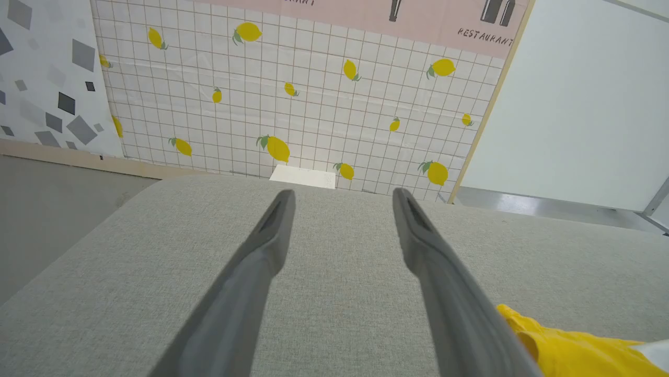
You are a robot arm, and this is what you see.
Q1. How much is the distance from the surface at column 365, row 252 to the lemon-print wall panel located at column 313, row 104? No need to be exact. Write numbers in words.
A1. Six hundred forty-three millimetres

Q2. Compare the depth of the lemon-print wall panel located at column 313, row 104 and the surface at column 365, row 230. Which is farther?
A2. The lemon-print wall panel located at column 313, row 104

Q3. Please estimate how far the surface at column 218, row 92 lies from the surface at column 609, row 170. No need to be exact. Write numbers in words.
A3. One thousand six hundred eighty-six millimetres

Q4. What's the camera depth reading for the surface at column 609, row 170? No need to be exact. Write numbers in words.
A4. One thousand one hundred seven millimetres

